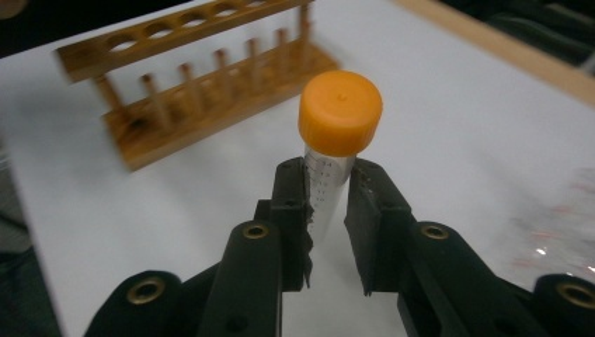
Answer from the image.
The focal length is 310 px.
| sensor-to-pixel (507, 275) distance | 0.217 m |
| farther one between the upright orange-capped tube at (336, 150) and pixel (129, 55) | Pixel (129, 55) |
| closer to camera (pixel (570, 93) vs pixel (421, 306)) | Pixel (421, 306) |
| further back: pixel (58, 271) or pixel (555, 77) | Pixel (555, 77) |
| pixel (388, 187) z-depth | 0.085 m |
